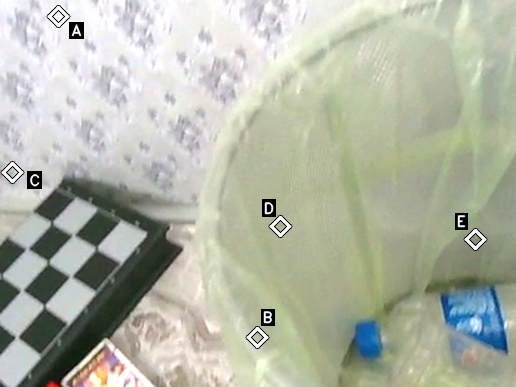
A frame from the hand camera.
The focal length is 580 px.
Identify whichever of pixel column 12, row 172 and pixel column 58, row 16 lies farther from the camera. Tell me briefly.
Pixel column 12, row 172 sits farther back.
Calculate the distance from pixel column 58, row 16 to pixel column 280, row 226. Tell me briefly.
About 0.319 m, straight-line.
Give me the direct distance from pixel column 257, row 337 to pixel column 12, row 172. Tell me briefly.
About 0.613 m, straight-line.
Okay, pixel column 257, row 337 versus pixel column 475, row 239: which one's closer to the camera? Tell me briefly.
Pixel column 257, row 337 is the nearer one.
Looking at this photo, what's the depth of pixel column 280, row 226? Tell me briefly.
Somewhere near 0.330 m.
